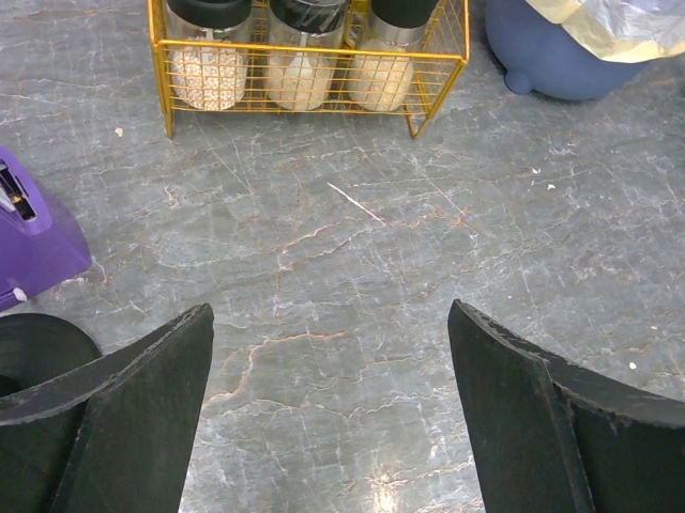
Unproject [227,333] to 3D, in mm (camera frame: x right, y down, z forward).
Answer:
(-93, 63, 372)

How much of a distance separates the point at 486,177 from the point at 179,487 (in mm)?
456

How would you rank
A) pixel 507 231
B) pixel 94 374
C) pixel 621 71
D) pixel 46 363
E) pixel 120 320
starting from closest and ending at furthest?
pixel 94 374
pixel 46 363
pixel 120 320
pixel 507 231
pixel 621 71

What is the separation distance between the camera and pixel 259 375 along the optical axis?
36.5 cm

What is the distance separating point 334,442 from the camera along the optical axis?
0.356m

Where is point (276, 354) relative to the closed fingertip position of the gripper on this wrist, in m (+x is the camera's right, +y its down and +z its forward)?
(-0.050, 0.060, 0.226)

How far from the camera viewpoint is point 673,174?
572 millimetres

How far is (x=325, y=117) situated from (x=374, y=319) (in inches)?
8.76

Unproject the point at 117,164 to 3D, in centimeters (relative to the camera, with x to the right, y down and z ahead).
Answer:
(-20.4, -8.4, 41.2)

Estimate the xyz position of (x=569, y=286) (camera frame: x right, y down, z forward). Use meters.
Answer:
(0.230, 0.031, 0.466)

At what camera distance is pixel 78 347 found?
328 mm

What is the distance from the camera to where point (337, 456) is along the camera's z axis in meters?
0.353

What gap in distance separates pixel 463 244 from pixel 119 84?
0.374 metres

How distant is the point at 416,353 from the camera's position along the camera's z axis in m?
0.401

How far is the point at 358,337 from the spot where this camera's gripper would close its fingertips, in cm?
25.2

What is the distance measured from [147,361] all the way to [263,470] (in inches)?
10.97

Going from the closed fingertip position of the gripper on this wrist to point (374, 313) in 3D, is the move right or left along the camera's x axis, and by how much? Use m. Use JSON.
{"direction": "right", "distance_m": 0.031}

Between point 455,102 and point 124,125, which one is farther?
point 455,102

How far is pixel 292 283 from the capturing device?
40.2 cm

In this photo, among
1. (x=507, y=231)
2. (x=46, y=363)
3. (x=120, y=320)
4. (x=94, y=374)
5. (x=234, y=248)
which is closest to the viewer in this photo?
(x=94, y=374)

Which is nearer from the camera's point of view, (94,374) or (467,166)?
(94,374)

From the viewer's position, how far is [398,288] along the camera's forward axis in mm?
423

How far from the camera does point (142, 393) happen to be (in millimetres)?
92

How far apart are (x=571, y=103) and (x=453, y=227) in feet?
0.890

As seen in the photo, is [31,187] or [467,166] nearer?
[31,187]

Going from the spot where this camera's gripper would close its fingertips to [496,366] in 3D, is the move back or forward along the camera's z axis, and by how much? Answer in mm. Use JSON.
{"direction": "back", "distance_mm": 43}
